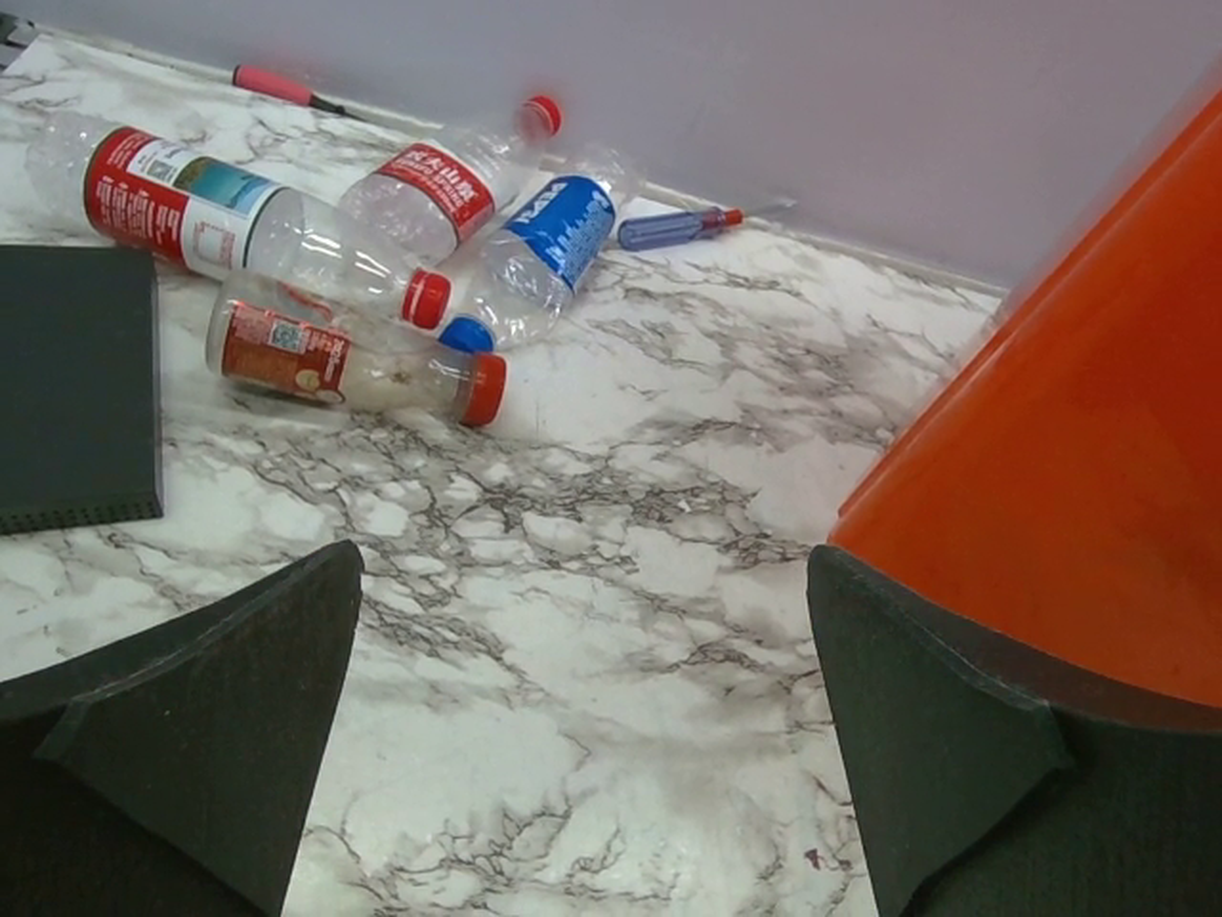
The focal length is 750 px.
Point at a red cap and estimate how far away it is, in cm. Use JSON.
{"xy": [426, 297], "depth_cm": 42.6}
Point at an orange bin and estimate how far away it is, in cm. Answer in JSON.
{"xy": [1045, 505], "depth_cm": 34.2}
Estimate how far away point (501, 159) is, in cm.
52.0
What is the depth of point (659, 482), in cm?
45.5
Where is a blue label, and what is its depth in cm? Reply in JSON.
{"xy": [566, 220], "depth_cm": 49.8}
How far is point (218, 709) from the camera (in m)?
0.10
